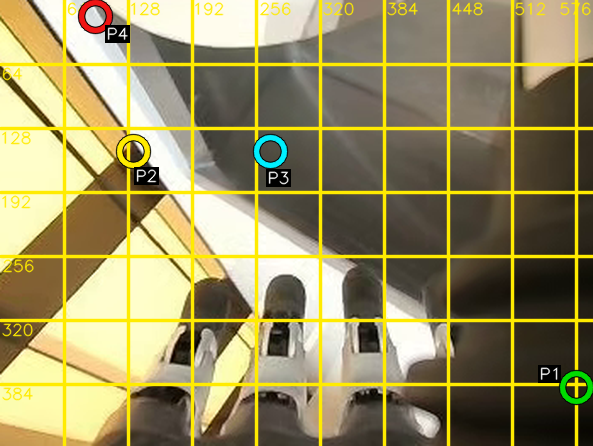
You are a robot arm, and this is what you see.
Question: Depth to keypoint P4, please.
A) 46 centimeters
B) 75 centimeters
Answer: A) 46 centimeters

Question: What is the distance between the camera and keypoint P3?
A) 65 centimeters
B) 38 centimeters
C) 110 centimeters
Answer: A) 65 centimeters

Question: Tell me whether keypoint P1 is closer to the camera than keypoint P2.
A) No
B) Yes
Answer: B) Yes

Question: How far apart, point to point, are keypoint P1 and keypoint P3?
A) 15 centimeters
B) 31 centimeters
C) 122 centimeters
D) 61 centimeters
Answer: D) 61 centimeters

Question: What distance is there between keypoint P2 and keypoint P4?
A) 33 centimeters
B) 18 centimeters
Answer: A) 33 centimeters

